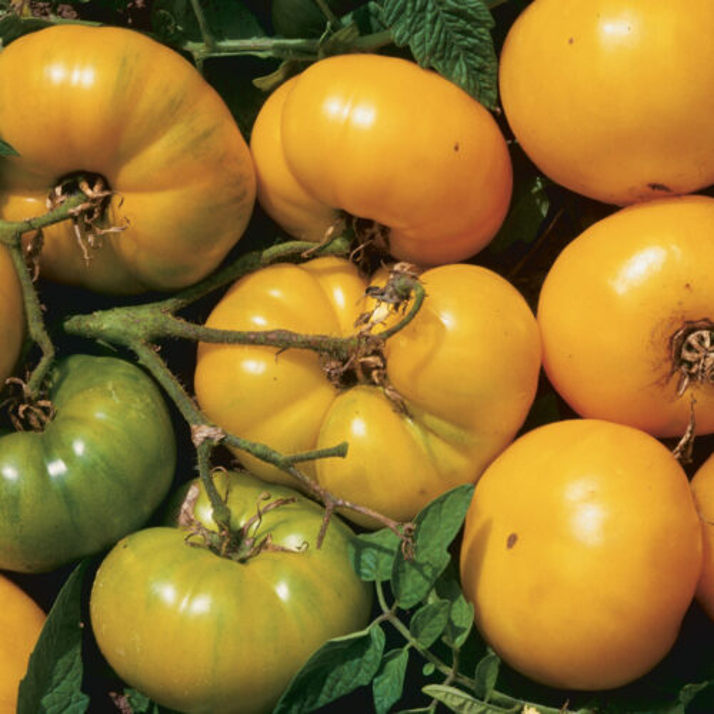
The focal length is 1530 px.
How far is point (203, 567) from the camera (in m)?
0.45
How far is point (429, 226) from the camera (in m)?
0.47
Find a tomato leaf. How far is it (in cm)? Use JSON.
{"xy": [430, 546], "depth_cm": 43.6}
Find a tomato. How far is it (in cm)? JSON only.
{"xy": [363, 414], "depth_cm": 46.6}
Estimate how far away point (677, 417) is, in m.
0.46
